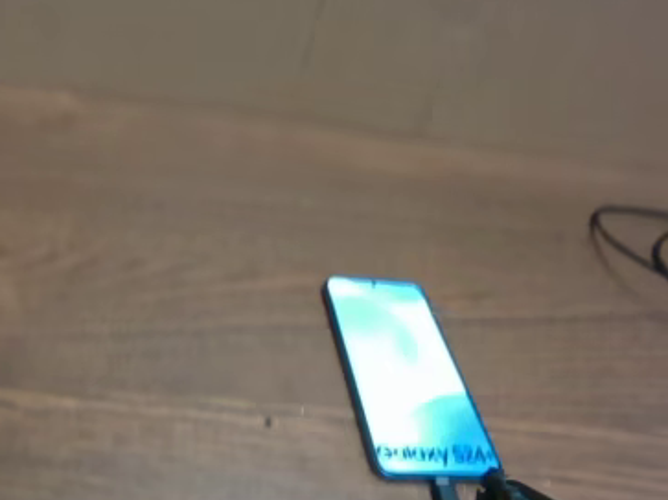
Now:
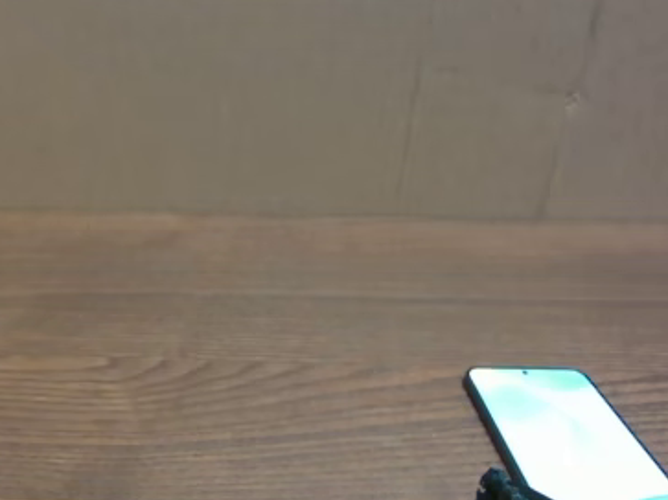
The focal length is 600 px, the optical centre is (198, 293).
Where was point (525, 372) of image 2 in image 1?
[374, 284]
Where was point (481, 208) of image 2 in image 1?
[368, 120]
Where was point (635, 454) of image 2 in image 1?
[443, 361]
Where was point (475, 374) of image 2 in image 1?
[332, 283]
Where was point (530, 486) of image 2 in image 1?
[357, 384]
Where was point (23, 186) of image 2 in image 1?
out of view
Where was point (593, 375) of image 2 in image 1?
[428, 291]
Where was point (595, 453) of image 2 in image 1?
[413, 359]
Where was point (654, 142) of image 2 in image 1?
[526, 76]
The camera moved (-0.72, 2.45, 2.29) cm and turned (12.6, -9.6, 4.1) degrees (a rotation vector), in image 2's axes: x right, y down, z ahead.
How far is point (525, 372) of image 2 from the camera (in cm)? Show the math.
Same point in image 1: (374, 284)
Lens distortion: small
Corrected for the turn = (374, 284) rotated by (-12.6, 9.6, -4.1) degrees = (499, 404)
Parallax in y = 404 - 372 = 32 px
Pixels from centre = 404 - 293 = 111 px
Depth = (focal length × move down - pixels from centre × move ahead) / parallax = (600 × 2.45 - 111 × 2.29) / 32 = (1470 - 254.19) / 32 = 1215.81 / 32 = 38.0 cm
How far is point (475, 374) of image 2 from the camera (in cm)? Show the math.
Same point in image 1: (332, 283)
Lens distortion: small
Corrected for the turn = (332, 283) rotated by (-12.6, 9.6, -4.1) degrees = (451, 406)
Parallax in y = 406 - 374 = 32 px
Pixels from centre = 406 - 293 = 113 px
Depth = (focal length × move down - pixels from centre × move ahead) / parallax = (600 × 2.45 - 113 × 2.29) / 32 = (1470 - 258.77) / 32 = 1211.23 / 32 = 37.9 cm
